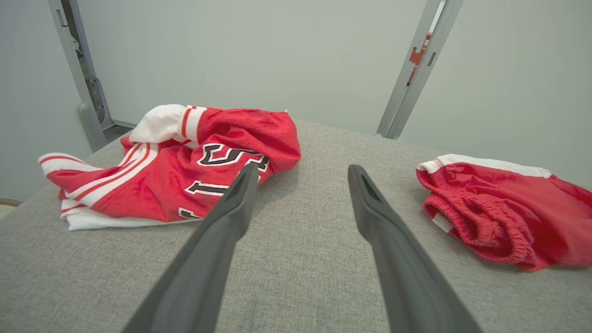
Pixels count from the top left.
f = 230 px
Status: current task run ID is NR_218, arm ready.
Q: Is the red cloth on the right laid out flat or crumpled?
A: It is crumpled and bunched up on the surface.
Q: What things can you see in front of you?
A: I see a red and white garment with black and white lettering, another red cloth item with a white edge, a grey surface, pale panels with metal posts, and my two gripper fingers.
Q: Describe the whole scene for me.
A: Two red and white fabric items lie on a grey, fabric-like surface, one on the left and one on the right. My two dark gripper fingers reach in from the bottom, with nothing between them. Pale panels and metal posts stand behind the surface.
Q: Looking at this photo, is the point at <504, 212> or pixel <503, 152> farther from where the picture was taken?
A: pixel <503, 152>
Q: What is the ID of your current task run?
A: NR_218
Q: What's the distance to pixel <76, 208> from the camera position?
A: approximately 7 inches
